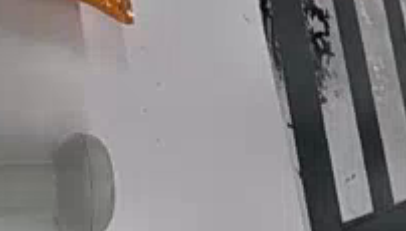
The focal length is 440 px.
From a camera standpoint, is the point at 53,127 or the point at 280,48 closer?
the point at 53,127

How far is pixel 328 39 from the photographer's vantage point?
104.04 inches

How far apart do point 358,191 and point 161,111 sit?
7.705 feet

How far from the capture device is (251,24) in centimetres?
55.4

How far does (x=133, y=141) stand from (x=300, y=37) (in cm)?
213.6

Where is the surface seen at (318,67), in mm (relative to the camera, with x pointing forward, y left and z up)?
(2468, -594, 249)

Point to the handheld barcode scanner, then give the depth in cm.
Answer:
[85,187], 25.0 cm

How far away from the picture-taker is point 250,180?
482 millimetres

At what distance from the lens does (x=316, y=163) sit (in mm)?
2236

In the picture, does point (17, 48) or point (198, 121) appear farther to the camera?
point (198, 121)

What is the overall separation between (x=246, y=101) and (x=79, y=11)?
0.738 feet

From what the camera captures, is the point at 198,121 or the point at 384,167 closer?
the point at 198,121

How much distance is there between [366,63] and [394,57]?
1.796ft

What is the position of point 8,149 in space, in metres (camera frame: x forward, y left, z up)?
(0.280, 0.132, -0.023)

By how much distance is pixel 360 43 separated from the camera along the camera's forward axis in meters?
3.00

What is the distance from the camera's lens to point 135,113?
0.38 metres

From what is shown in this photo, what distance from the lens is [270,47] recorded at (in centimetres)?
213.6

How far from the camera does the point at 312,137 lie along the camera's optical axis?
88.82 inches
